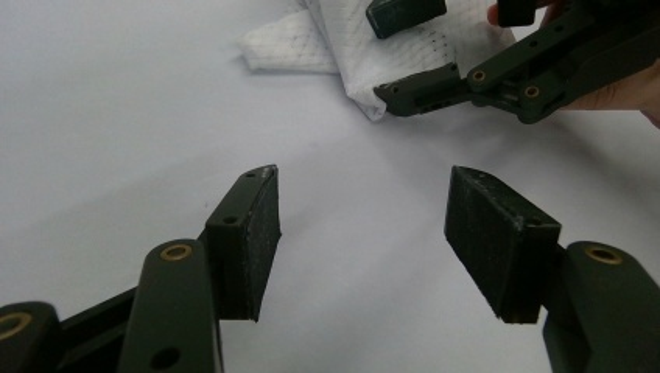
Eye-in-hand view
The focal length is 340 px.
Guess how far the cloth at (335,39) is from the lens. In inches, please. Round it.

Around 7 in.

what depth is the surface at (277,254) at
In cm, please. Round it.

Around 14 cm.

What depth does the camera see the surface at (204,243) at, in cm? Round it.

Around 7 cm.

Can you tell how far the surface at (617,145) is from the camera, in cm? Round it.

Around 24 cm.

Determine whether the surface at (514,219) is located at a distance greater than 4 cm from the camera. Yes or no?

Yes.

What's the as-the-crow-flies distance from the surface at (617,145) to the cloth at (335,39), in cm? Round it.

Around 22 cm.

